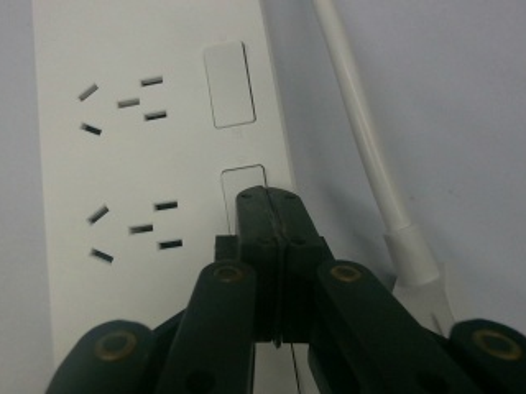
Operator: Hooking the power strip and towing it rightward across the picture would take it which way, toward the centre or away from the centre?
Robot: Toward the centre.
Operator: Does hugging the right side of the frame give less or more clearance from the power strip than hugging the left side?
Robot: More.
